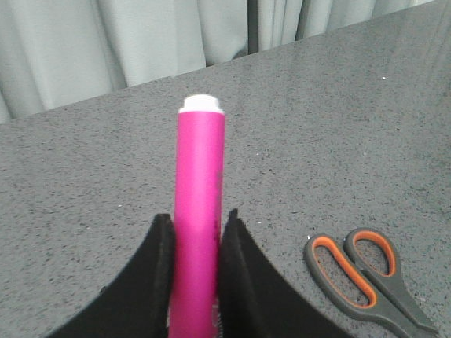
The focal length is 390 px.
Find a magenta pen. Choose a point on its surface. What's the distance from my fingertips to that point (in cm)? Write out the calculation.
Where the fingertips would meet: at (198, 245), depth ≈ 11.6 cm
Magenta pen: at (200, 133), depth ≈ 10.6 cm
Ahead = object depth − fingertip depth = 10.6 − 11.6 = -1.0 cm
Right of the fingertips ≈ 0.1 cm
Down from the fingertips ≈ -3.4 cm
Straight-line distance = √(ahead² + right² + down²) = √((-1.0)² + 0.1² + (-3.4)²) = 3.5 cm
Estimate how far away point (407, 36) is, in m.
0.695
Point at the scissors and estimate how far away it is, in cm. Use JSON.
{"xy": [392, 308], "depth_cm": 28.9}
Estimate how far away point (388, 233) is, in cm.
35.7
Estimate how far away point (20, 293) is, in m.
0.304
